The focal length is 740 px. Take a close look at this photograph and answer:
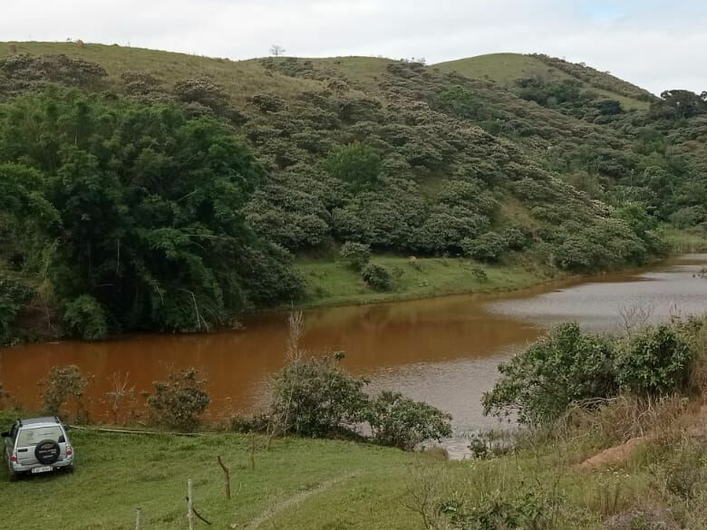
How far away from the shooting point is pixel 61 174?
3363 cm

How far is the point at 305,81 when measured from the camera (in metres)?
77.5

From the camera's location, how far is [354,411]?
18321 mm

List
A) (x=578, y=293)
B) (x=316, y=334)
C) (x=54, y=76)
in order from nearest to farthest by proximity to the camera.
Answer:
(x=316, y=334) < (x=578, y=293) < (x=54, y=76)

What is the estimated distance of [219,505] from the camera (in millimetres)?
11823

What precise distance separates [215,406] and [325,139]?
41.5 m

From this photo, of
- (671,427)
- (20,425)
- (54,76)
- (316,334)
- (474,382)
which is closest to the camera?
(671,427)

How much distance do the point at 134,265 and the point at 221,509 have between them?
25.4m

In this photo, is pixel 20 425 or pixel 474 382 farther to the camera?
pixel 474 382

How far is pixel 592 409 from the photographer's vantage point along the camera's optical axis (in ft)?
41.4

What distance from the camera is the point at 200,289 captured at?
118ft

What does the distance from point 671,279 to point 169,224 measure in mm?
33426

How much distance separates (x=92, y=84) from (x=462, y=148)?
102ft

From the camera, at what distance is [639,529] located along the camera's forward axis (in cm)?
538

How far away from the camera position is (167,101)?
59613mm

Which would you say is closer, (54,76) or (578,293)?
(578,293)

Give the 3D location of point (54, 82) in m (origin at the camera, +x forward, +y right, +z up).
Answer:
(59.49, -22.08, 13.74)

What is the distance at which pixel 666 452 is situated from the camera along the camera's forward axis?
26.2ft

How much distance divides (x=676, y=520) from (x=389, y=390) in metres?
14.9

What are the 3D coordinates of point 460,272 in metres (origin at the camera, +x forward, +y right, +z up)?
(49.14, 7.34, -0.49)

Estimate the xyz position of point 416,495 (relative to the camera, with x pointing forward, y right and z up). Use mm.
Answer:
(8772, 773, -2752)

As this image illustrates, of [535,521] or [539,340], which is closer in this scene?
[535,521]

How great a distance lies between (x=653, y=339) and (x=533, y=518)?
7.37 meters
